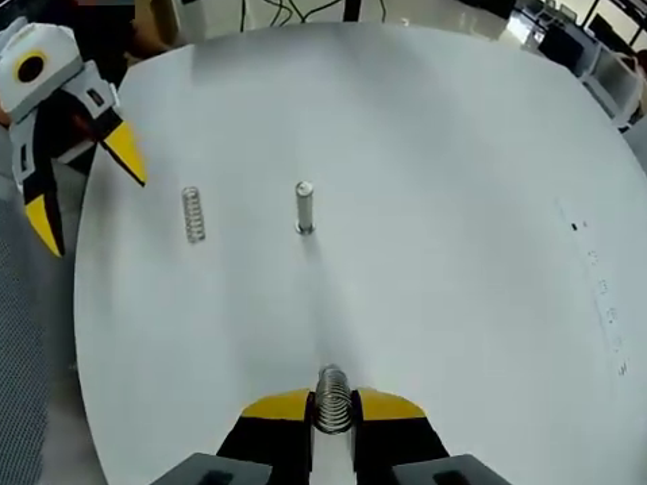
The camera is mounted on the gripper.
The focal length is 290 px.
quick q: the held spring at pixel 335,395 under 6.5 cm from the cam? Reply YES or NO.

NO.

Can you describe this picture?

A gripper with yellow-tipped fingers holds a metal spring over a white table where another spring lies and a metal pin stands, with a second yellow-tipped gripper at the upper left.

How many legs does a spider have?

A spider has eight legs.

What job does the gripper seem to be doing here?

It seems to be putting a spring onto the upright metal pin.

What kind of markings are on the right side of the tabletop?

Small, faint dark marks

